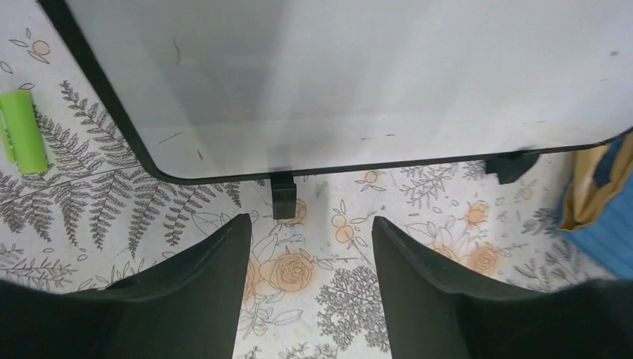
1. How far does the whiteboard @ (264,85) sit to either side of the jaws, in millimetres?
18 mm left.
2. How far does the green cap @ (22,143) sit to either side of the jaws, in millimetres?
148 mm left.
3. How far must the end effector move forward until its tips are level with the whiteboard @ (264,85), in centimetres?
2.2 cm.
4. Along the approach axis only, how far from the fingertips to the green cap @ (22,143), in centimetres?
3.7 cm.
